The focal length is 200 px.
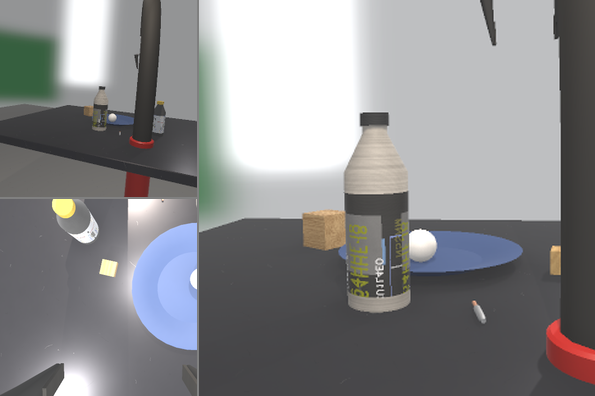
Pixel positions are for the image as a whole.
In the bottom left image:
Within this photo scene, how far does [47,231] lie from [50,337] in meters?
0.238

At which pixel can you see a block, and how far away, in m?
(109, 268), 0.405 m

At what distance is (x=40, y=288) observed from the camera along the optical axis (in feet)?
1.528

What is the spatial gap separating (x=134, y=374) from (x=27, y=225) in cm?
40.8

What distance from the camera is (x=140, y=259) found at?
0.403m

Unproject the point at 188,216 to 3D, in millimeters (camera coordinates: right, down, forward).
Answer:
(186, -169, 399)

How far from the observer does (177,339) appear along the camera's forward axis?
0.407m

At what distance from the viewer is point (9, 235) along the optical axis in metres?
0.468

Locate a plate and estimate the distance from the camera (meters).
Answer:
(189, 306), 0.409 meters

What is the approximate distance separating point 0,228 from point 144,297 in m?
0.354

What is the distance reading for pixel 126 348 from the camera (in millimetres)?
443

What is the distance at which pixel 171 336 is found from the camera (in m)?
0.409

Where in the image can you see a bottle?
[75,218]

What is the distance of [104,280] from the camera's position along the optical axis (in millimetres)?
440

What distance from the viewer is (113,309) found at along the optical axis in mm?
442

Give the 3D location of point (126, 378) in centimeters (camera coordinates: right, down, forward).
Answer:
(6.5, 18.4, 44.9)
